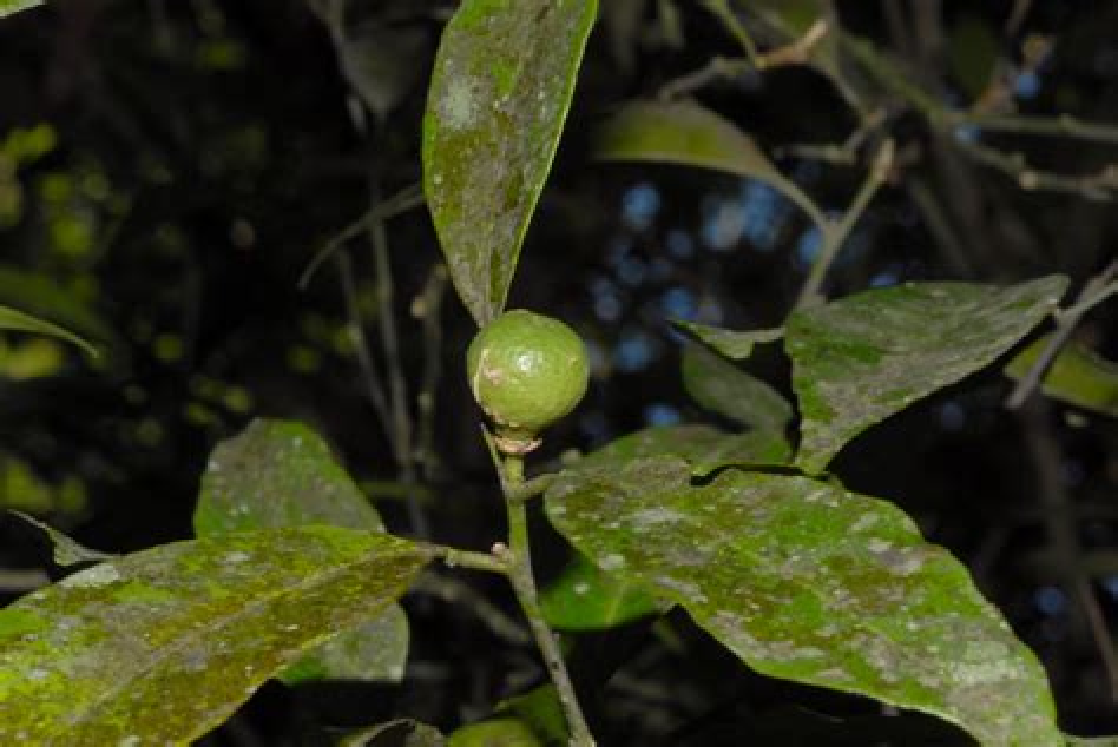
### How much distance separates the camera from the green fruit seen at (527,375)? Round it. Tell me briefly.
I'd say 16 inches.

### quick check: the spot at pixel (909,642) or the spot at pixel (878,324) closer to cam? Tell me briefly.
The spot at pixel (909,642) is nearer the lens.

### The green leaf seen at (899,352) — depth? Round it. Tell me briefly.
That's 18 inches.

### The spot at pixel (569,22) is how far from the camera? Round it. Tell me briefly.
About 17 inches.

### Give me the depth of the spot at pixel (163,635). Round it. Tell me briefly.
16 inches or so.

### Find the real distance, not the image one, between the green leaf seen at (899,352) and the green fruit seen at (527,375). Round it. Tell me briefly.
Best guess: 3 inches.

